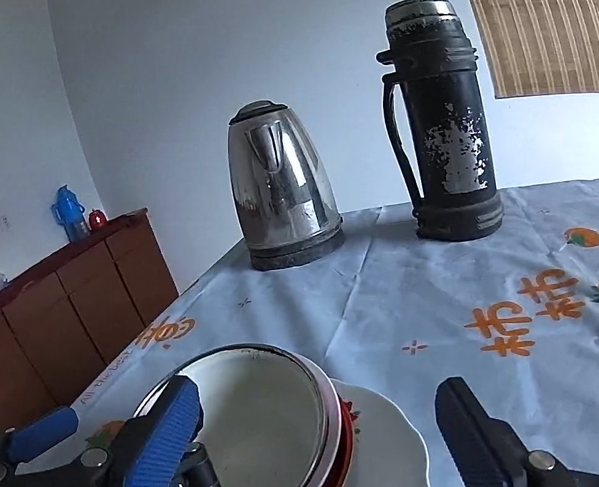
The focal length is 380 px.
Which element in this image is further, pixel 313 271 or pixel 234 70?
pixel 234 70

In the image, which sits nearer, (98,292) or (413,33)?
(413,33)

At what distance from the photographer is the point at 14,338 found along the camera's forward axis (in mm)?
1400

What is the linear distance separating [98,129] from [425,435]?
2733 millimetres

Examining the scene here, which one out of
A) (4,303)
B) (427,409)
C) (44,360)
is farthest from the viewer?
(44,360)

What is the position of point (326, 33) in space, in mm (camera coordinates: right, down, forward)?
(120, -1019, 1619)

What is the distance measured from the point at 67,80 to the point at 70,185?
81.5 cm

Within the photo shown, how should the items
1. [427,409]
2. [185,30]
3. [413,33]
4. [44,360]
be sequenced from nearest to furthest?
[427,409]
[413,33]
[44,360]
[185,30]

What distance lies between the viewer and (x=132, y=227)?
2.27 m

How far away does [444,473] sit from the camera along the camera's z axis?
18.0 cm

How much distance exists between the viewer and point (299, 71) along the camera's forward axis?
1.74m

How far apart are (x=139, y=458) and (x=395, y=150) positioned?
1.667 ft

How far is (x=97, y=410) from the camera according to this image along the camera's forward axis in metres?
0.33

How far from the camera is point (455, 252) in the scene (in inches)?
17.85

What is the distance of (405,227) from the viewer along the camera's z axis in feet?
1.92

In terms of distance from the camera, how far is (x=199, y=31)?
1803 mm

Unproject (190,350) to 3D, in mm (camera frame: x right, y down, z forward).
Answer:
(-127, 121, 411)

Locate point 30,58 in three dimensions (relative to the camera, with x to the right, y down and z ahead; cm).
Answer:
(-194.5, -139.7, 196.9)

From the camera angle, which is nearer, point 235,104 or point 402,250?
point 402,250

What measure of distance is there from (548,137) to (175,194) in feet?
6.98

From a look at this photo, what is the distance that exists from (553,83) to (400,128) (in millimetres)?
813

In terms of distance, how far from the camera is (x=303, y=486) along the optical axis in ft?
0.37

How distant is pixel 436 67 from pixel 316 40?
1.46 meters
